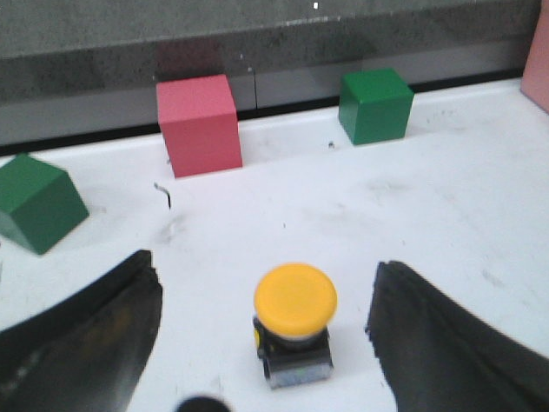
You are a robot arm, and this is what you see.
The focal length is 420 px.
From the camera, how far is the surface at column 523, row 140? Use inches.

15.1 inches

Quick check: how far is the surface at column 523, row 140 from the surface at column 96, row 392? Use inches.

16.0 inches

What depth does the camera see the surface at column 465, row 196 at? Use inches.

13.3 inches

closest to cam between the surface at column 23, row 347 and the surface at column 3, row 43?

The surface at column 23, row 347

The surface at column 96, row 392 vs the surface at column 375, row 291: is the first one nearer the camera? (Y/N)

Y

